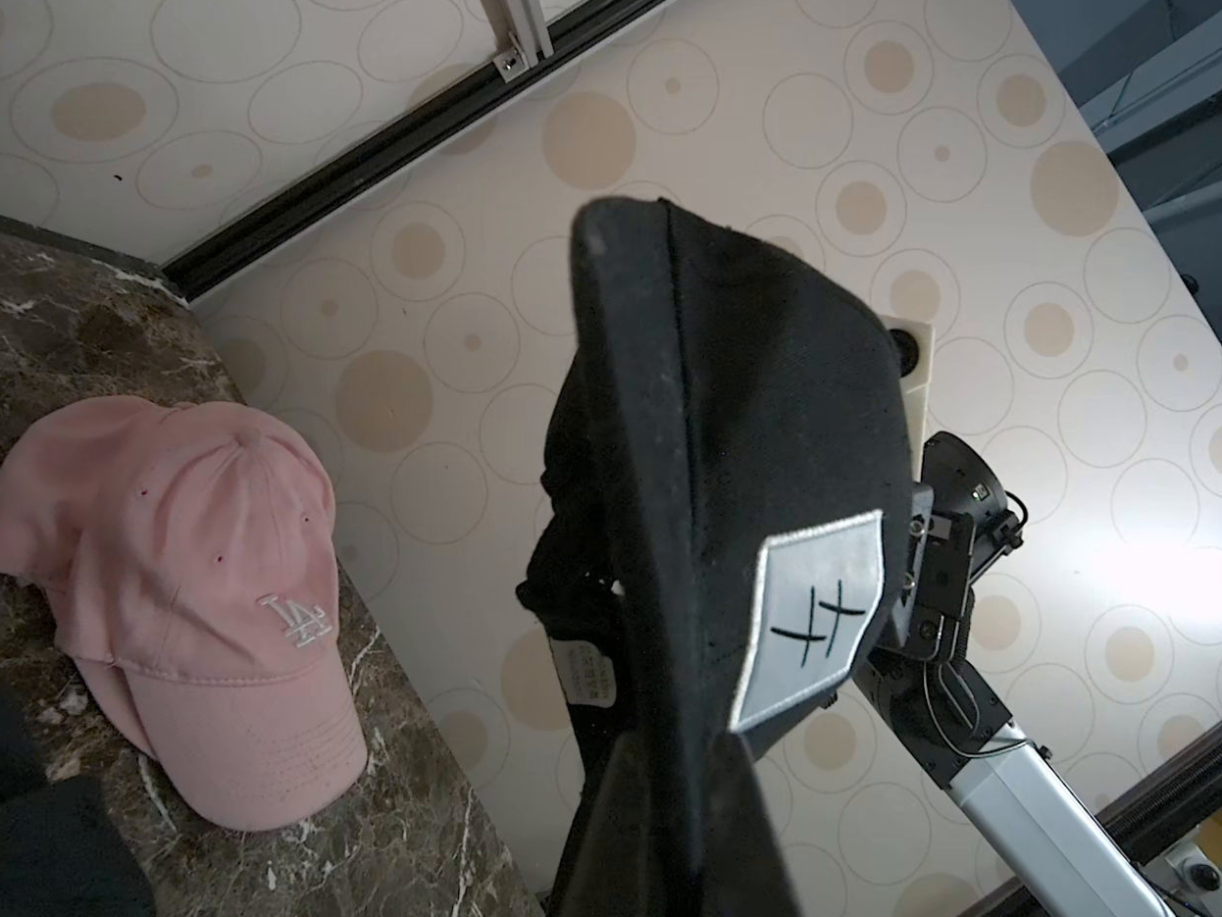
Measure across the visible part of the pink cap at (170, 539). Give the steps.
Real size ≈ 27.8 cm
Endpoints: (56, 411), (366, 758)
Size in pixels = sqrt((366 - 56)^2 + (758 - 411)^2) = 465 px
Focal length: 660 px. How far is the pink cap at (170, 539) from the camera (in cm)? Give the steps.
Depth = focal length * real size / size in pixels = 660 * 27.8 / 465 = 39.5 cm
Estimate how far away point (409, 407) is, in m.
0.723
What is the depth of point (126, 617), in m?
0.345
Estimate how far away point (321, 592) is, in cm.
44.4
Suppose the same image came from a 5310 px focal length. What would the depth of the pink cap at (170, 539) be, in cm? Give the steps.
Depth = focal length * real size / size in pixels = 5310 * 27.8 / 465 = 317.5 cm
